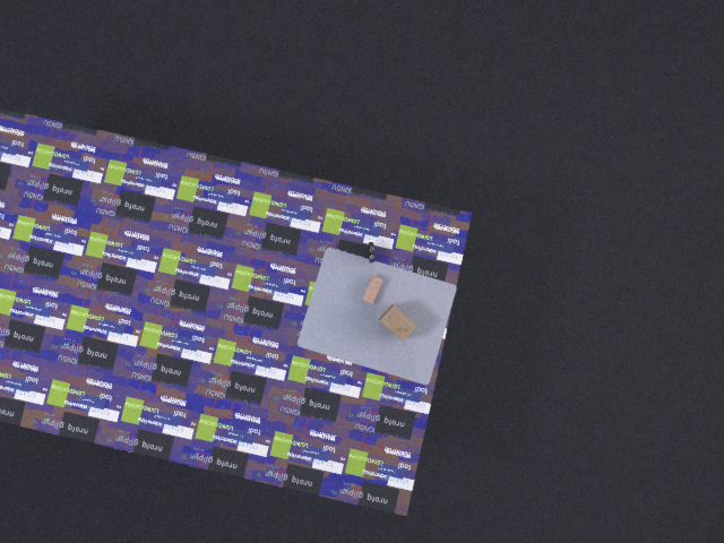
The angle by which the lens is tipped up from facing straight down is 3 degrees.
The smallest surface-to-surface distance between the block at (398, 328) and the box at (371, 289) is 0.035 meters.
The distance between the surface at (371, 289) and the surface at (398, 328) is 0.120 meters.
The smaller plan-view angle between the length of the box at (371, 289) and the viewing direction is 28 degrees.
